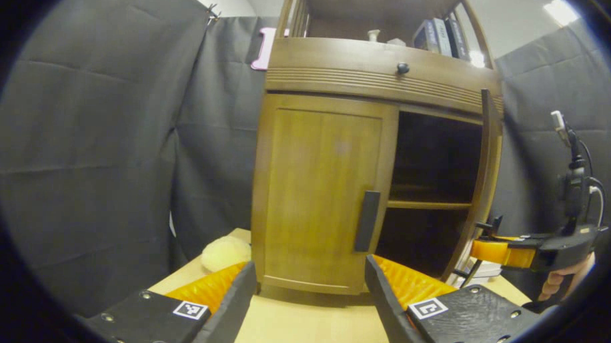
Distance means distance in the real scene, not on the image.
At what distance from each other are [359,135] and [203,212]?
97.3cm

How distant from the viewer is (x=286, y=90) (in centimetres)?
43.3

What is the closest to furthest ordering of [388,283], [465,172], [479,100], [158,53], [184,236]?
[388,283]
[479,100]
[465,172]
[158,53]
[184,236]

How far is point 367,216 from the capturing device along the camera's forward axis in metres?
0.418

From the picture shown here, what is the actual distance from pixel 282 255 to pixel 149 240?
2.503ft

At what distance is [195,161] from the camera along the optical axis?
101.6 centimetres

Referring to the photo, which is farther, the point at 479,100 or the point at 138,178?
the point at 138,178

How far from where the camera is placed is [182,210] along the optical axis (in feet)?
3.365

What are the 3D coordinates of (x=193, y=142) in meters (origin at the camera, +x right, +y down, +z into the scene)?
(-0.593, -0.165, 1.003)

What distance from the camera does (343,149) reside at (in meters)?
0.429

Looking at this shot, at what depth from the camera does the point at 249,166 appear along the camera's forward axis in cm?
104.3

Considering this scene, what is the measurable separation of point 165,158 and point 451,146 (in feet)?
3.982

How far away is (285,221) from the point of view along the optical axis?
46.6cm

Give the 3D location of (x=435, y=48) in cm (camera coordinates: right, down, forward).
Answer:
(40.7, -42.7, 46.5)

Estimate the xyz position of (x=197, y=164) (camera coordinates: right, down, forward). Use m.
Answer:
(-0.566, -0.031, 1.019)

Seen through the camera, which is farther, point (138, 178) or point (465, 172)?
point (138, 178)

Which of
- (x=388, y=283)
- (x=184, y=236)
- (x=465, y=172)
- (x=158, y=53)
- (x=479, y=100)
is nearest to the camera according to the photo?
(x=388, y=283)

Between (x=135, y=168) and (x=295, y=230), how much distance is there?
2.569ft

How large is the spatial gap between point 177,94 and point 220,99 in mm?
247

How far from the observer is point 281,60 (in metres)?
0.434

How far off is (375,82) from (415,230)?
676 mm

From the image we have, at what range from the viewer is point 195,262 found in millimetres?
643

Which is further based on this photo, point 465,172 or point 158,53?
point 158,53
